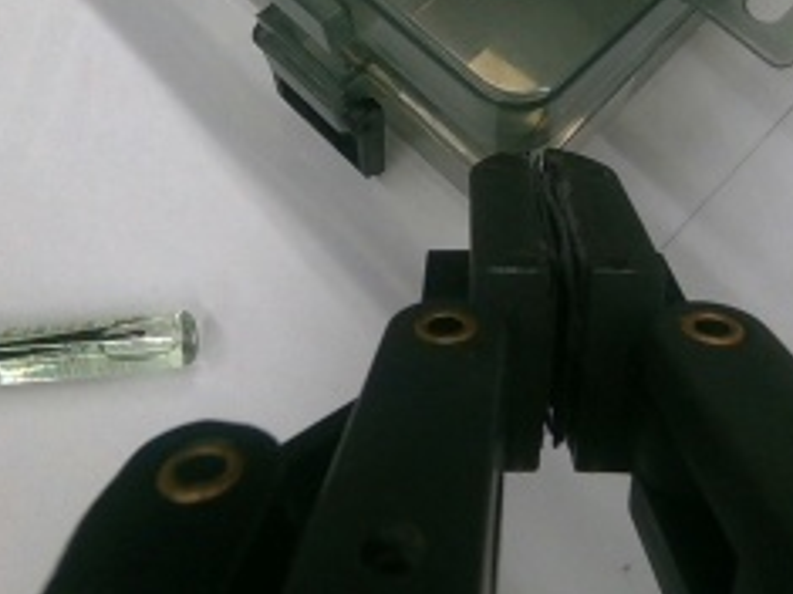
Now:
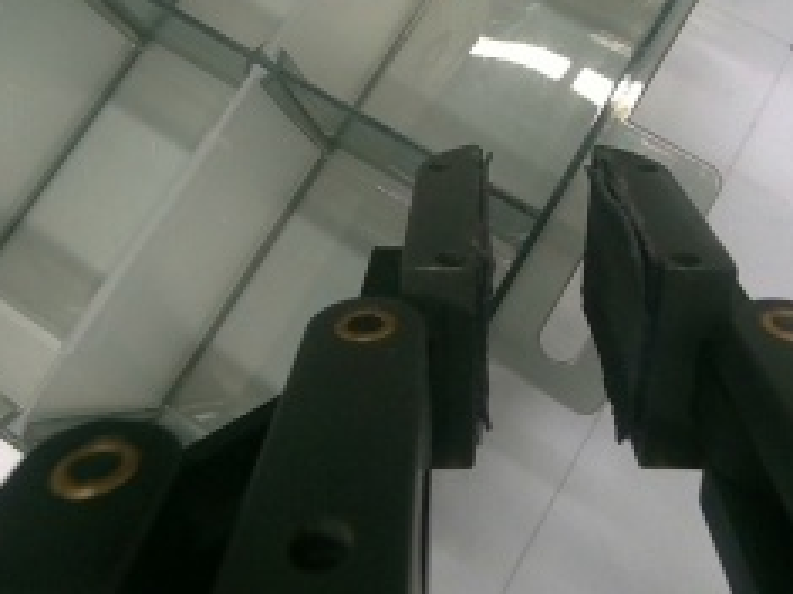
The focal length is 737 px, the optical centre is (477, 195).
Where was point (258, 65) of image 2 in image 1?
out of view
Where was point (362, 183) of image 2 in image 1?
out of view
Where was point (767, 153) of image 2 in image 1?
out of view
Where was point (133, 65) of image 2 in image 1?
out of view
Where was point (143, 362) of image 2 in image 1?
out of view
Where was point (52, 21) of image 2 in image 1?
out of view
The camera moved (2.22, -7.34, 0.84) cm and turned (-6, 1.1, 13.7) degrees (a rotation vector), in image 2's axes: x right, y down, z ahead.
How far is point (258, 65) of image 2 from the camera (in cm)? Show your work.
Same point in image 1: out of view, so can't triangulate
Depth ≈ 11.1 cm
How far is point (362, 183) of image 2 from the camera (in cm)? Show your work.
Same point in image 1: out of view, so can't triangulate
Depth ≈ 14.7 cm
